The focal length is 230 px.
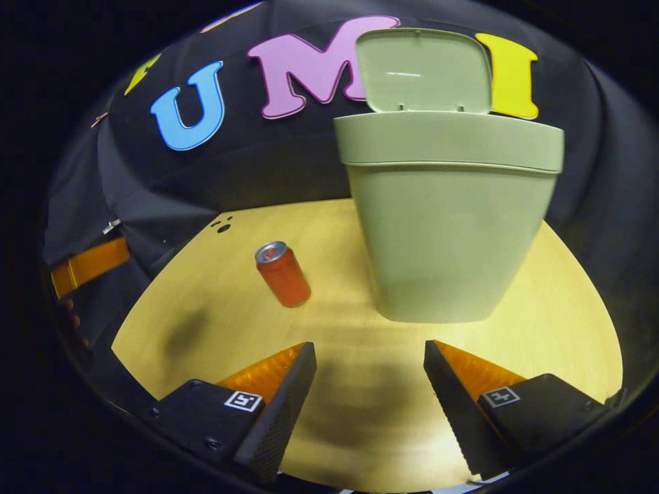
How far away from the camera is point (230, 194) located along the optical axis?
742 mm

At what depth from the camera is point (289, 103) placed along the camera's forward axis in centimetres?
41.5

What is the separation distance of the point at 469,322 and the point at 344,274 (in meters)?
0.240

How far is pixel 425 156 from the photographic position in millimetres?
131

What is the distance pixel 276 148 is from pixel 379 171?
0.488 meters

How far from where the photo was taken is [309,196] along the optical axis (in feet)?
2.271

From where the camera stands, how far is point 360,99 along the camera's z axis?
15.06 inches

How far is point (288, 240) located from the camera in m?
0.565

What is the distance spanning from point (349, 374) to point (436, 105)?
0.447m

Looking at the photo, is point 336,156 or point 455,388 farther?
point 336,156

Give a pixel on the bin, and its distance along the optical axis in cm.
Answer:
(448, 226), 16.6 cm

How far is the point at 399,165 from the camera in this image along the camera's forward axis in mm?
144

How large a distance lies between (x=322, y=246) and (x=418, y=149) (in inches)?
15.42

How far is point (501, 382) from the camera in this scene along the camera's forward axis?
0.203ft

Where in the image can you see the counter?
(565,309)

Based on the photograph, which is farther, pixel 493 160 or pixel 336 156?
pixel 336 156

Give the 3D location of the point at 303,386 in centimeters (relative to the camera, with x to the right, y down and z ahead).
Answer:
(-2.0, 9.2, 10.6)

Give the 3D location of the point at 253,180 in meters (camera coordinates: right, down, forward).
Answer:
(-0.252, -0.241, 0.664)

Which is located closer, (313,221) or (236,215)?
(313,221)
